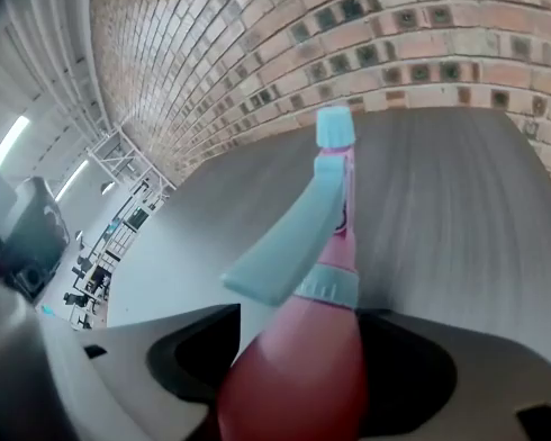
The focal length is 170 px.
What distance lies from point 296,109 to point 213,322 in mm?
618

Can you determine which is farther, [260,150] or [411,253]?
[260,150]

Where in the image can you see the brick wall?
(441,30)

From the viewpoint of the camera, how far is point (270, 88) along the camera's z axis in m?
0.491

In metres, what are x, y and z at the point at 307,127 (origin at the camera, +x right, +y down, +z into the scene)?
(0.086, -0.262, 0.437)

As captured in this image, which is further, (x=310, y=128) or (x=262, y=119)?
(x=262, y=119)

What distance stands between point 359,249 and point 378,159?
0.486 feet

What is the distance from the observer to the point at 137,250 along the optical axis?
23.65 inches

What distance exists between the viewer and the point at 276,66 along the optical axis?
0.416 metres

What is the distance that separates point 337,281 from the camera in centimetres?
7.5

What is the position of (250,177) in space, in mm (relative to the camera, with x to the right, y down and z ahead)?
(-61, -104, 401)

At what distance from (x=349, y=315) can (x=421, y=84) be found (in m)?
0.492

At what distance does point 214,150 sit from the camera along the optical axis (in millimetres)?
1065

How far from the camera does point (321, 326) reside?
6.4cm

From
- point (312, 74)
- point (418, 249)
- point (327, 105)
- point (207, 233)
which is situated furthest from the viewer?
point (327, 105)

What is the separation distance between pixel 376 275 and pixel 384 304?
0.085 ft

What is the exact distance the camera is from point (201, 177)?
0.691m

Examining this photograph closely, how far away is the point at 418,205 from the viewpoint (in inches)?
5.39
